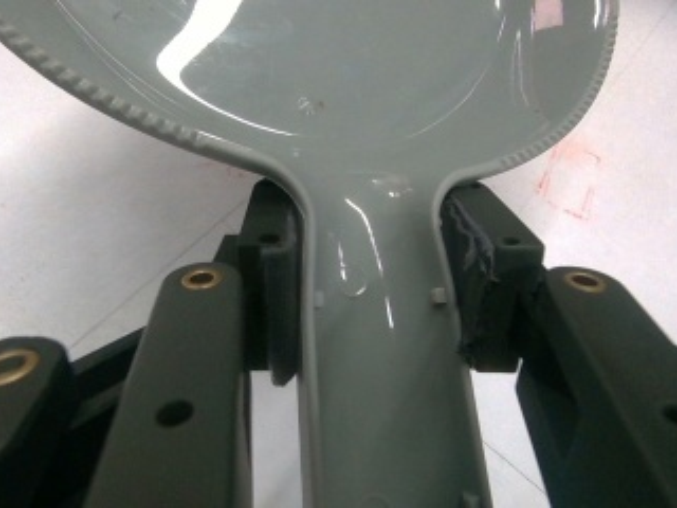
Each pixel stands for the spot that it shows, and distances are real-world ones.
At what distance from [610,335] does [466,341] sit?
0.026 meters

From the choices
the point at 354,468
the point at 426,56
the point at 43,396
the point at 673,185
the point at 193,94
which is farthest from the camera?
the point at 673,185

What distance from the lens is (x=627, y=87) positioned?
0.261m

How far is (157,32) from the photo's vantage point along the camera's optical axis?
10.9cm

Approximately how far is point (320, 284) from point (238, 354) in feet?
0.107

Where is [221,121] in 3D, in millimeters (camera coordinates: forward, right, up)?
(109, -28, 31)

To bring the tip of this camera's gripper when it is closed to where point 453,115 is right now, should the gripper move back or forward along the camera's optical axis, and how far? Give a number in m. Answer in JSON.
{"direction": "forward", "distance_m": 0.023}

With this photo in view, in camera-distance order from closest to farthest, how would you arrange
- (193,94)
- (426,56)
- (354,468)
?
(354,468)
(193,94)
(426,56)

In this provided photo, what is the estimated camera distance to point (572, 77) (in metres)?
0.130

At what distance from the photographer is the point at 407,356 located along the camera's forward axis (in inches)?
3.43

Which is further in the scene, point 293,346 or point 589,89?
point 589,89

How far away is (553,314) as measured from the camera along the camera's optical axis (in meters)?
0.074

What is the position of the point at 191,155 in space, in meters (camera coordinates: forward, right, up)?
(0.198, -0.064, 0.043)

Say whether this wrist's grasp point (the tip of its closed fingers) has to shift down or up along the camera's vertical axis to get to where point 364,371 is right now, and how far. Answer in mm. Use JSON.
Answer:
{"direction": "down", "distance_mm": 27}

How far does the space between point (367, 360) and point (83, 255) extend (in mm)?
131

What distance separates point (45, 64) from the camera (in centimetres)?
8.4

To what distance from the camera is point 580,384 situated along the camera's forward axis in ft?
0.208

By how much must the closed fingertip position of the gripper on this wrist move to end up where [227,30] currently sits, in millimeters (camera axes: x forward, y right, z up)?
(10, -33, 53)

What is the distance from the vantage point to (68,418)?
6.2 centimetres

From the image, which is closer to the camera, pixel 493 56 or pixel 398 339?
pixel 398 339

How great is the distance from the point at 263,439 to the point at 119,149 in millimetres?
132

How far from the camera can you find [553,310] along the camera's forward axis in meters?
0.074

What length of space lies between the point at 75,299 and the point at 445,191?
0.135 m

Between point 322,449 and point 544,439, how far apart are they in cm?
3.8

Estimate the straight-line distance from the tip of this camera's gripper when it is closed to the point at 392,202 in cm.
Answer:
1.2

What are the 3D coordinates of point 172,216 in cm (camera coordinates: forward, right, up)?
(18.3, -6.6, 1.5)

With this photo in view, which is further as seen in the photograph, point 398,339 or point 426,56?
point 426,56
